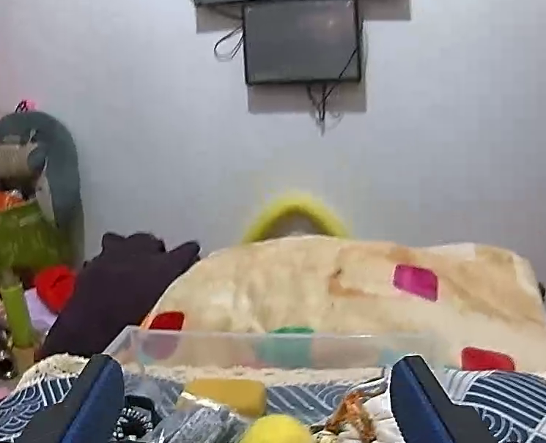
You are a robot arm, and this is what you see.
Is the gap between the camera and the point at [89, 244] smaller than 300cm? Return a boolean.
true

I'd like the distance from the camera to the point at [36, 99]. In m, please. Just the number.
1.746

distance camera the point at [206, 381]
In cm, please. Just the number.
34.6

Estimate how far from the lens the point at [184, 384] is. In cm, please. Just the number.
37.7

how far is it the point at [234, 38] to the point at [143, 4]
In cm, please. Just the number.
40.0

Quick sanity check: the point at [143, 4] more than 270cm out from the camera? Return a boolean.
false

